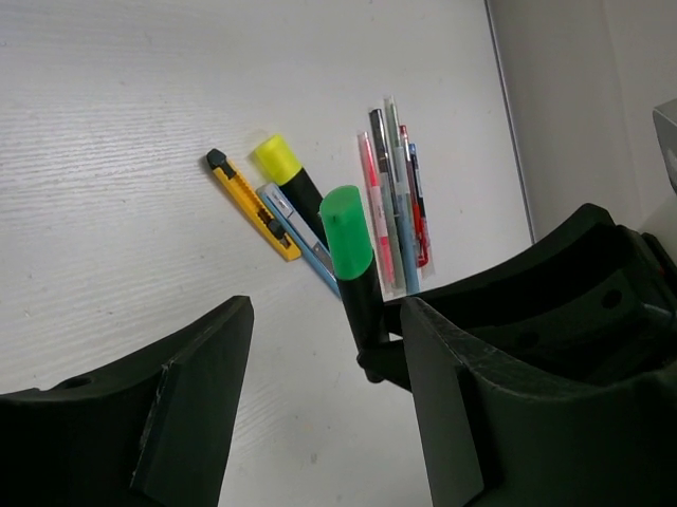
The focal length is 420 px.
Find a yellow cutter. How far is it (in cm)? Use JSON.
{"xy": [222, 166], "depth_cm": 28.3}
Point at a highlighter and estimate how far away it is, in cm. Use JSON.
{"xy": [282, 168], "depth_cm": 31.1}
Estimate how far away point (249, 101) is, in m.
0.313
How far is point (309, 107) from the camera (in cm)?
35.3
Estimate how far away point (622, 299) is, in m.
0.140
